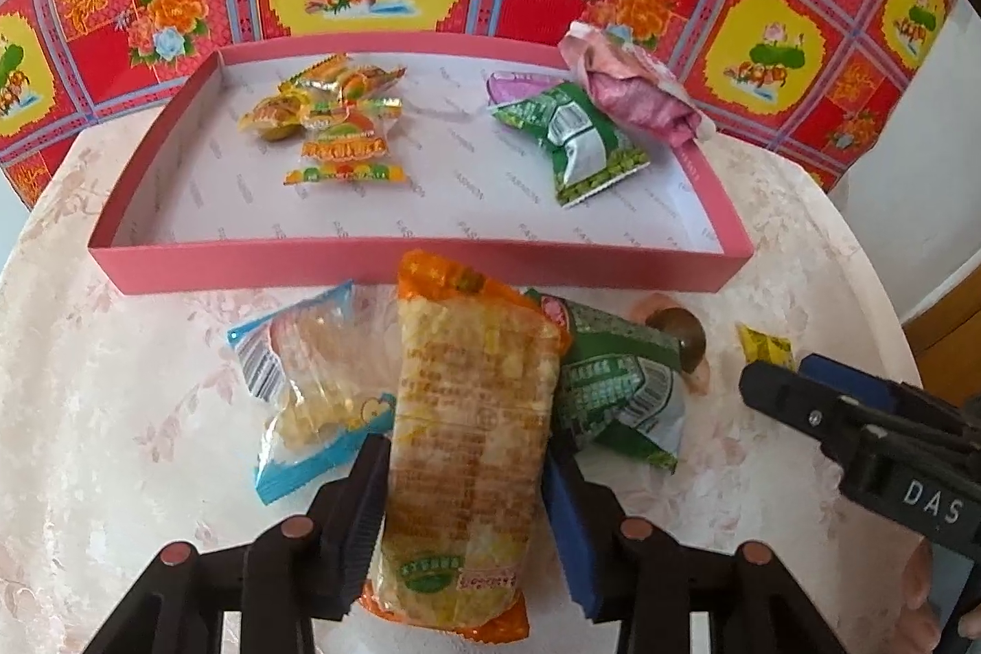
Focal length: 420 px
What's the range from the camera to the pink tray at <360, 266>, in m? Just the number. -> 0.140
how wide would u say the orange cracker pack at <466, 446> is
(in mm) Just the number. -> 39
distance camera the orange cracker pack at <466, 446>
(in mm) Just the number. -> 100
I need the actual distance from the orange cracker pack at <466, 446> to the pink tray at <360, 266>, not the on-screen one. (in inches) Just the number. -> 2.9
